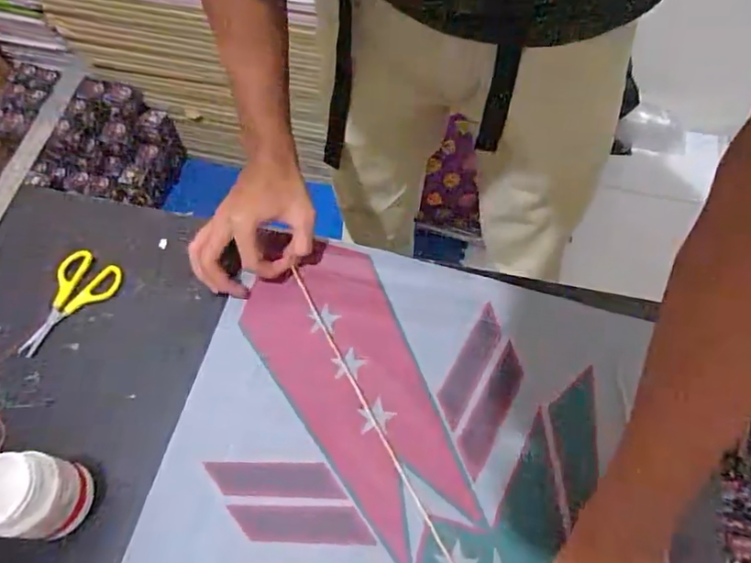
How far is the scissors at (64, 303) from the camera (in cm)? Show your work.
Opposite edges: (17, 352), (123, 273)
Actual span parallel to the image plane ≈ 13.4 cm
Span in pixels = √((123 - 17)² + (352 - 273)²) = 132 px
Focal length ≈ 550 px
Distance = focal length · actual span / span in pixels = 550 · 13.4 / 132 = 55.8 cm
